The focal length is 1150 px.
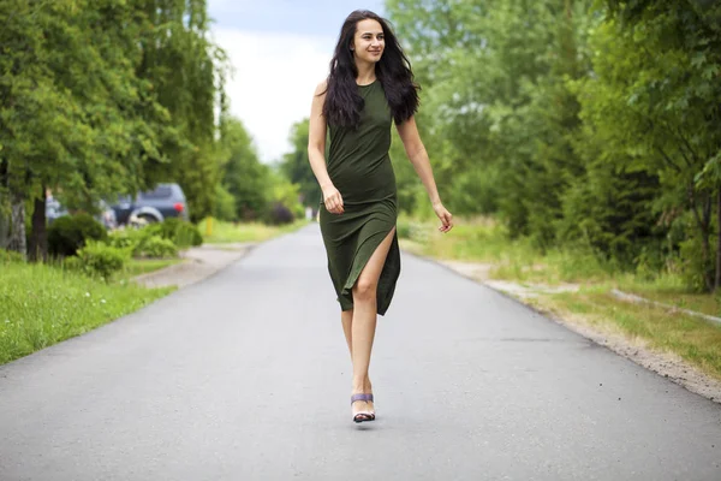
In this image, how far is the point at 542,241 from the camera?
27359 millimetres

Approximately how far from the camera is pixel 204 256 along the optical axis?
101ft

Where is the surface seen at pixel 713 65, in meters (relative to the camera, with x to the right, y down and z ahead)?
(3.55, -1.76, 11.55)

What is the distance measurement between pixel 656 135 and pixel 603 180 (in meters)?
5.10

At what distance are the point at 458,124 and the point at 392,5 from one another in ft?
47.5

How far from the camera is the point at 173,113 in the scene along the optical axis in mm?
23266

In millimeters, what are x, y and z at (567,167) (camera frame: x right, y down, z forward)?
(4385, -1538, 24266)

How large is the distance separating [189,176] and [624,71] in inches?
1138

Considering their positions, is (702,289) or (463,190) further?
(463,190)

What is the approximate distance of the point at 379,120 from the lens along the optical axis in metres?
6.37

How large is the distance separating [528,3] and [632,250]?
53.7 feet

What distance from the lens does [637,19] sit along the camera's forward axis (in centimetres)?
1265

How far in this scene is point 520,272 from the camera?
21203 millimetres

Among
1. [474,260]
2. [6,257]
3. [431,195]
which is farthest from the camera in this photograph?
[474,260]

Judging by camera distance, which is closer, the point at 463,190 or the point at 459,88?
the point at 459,88

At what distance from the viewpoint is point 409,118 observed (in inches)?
259

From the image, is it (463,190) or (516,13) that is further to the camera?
(463,190)

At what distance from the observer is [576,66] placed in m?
26.2

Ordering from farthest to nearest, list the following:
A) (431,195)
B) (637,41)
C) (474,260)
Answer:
(474,260)
(637,41)
(431,195)

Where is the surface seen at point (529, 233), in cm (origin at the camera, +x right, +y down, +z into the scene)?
(454, -18, 3084)

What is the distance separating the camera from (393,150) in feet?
180

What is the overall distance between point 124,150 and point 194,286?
97.7 inches

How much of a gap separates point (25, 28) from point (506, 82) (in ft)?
69.8
